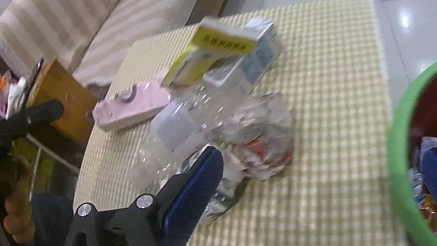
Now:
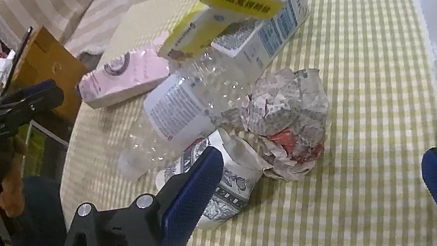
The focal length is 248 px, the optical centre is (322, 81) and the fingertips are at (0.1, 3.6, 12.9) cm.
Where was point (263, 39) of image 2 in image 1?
[243, 70]
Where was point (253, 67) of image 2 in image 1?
[236, 94]
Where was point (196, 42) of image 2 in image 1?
[191, 75]
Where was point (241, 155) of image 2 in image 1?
[227, 163]
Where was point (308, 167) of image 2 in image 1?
[278, 169]
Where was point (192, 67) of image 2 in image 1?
[189, 95]
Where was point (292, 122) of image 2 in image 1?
[261, 133]
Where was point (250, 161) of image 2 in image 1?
[234, 167]
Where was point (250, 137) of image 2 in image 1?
[236, 149]
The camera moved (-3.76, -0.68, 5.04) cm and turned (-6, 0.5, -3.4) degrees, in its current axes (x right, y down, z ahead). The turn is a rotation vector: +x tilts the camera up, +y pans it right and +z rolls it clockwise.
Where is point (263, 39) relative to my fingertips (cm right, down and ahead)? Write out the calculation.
Match in image 1: (243, 70)
Lens distortion: small
With the camera's turn undone = (243, 70) rotated by (6, -0.5, 3.4) degrees = (241, 39)
Parallax in x = 241 - 263 = -22 px
Pixels from centre = 241 - 322 = -81 px
Depth = (focal length * move right - pixels from centre * move ahead) / parallax = (248 * (-3.76) - (-81) * 5.04) / (-22) = (-932.48 - (-408.24)) / (-22) = -524.24 / (-22) = 23.8 cm
Right of the camera ~ -5.9 cm
Down from the camera ~ -4.2 cm
From the fingertips = (right, down, depth) - fingertips = (-5.9, -4.2, 23.8) - (0.1, 3.6, 12.9) = (-6.0, -7.8, 10.9) cm
Between the fingers? no
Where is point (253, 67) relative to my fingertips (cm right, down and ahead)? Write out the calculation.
Match in image 1: (236, 94)
Lens distortion: too large to triangulate
Depth by eye ~ 23.6 cm
Right of the camera ~ -6.8 cm
Down from the camera ~ -1.3 cm
From the fingertips = (right, down, depth) - fingertips = (-6.8, -1.3, 23.6) - (0.1, 3.6, 12.9) = (-6.9, -4.9, 10.7) cm
Between the fingers? no
